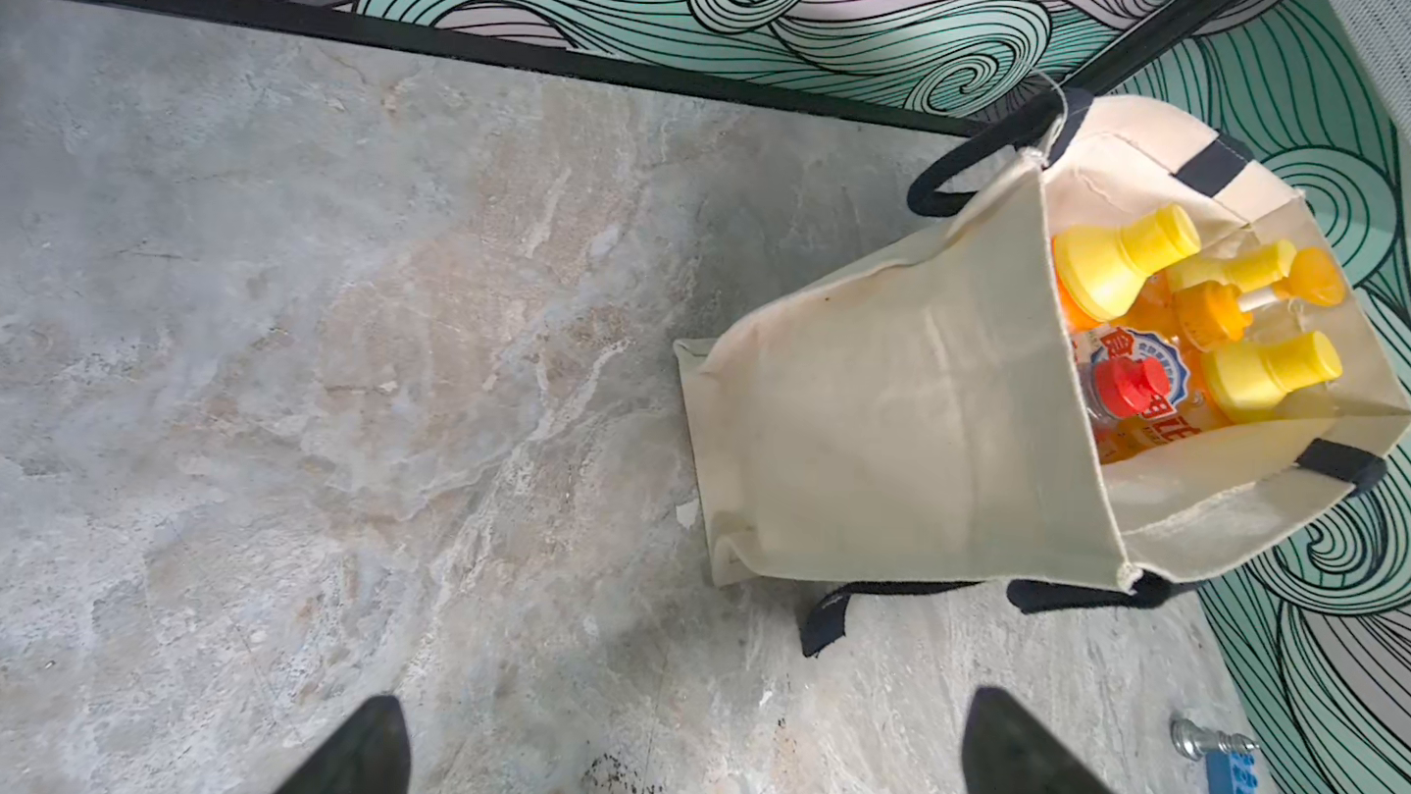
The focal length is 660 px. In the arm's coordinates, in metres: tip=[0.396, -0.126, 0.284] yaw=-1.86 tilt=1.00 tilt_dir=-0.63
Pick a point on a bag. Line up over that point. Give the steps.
Bag: pixel (883, 405)
Going straight down, the gripper lands at: (417, 688)
Gap right in the image ≈ 0.158 m
Gap up in the image ≈ 0.107 m
Image right, in the arm's axes = (cos(yaw), sin(yaw)) = (cos(-1.86), sin(-1.86)) = (-0.285, -0.958)
Image up, in the arm's axes = (-sin(yaw), cos(yaw)) = (0.958, -0.285)
Move = gap right * image right + gap up * image up = 0.158 * (-0.285, -0.958) + 0.107 * (0.958, -0.285) = (0.057, -0.182) m
Goal = tip + move = (0.396, -0.126) + (0.057, -0.182) = (0.453, -0.308) m
Length of the move = sqrt(0.057^2 + (-0.182)^2) = 0.191 m
Lined up to begin with (within 0.02 m)? 0.191 >= 0.02, so no
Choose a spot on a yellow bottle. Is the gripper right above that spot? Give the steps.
Yellow bottle: pixel (1105, 258)
Going straight down, the gripper lands at: (417, 688)
Gap right in the image ≈ 0.300 m
Gap up in the image ≈ 0.200 m
Image right, in the arm's axes = (cos(yaw), sin(yaw)) = (cos(-1.86), sin(-1.86)) = (-0.285, -0.958)
Image up, in the arm's axes = (-sin(yaw), cos(yaw)) = (0.958, -0.285)
Move = gap right * image right + gap up * image up = 0.300 * (-0.285, -0.958) + 0.200 * (0.958, -0.285) = (0.106, -0.344) m
Goal = tip + move = (0.396, -0.126) + (0.106, -0.344) = (0.502, -0.470) m
Length of the move = sqrt(0.106^2 + (-0.344)^2) = 0.360 m
Lined up (within 0.02 m)? 0.360 >= 0.02, so no
